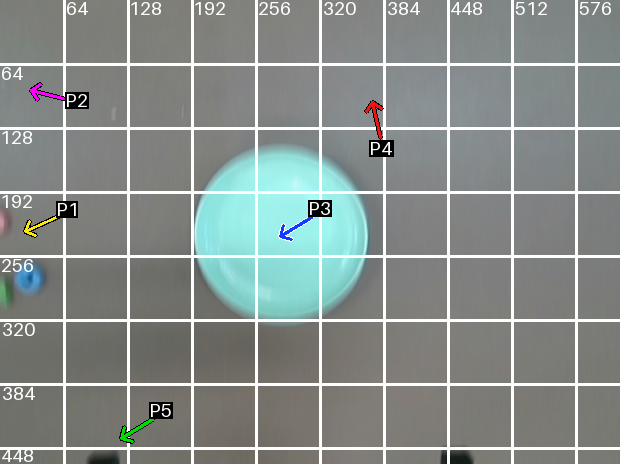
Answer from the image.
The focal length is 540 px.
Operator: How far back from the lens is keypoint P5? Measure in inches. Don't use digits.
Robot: twenty-seven inches
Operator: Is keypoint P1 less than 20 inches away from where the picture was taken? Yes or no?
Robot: no
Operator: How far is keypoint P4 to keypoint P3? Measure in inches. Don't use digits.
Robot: seven inches
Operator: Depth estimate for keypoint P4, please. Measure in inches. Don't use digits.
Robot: twenty-five inches
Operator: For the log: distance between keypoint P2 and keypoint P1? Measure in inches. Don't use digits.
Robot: seven inches
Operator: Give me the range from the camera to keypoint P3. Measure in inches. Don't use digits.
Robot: twenty-five inches
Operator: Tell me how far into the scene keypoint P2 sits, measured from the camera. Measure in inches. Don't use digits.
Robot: twenty-five inches
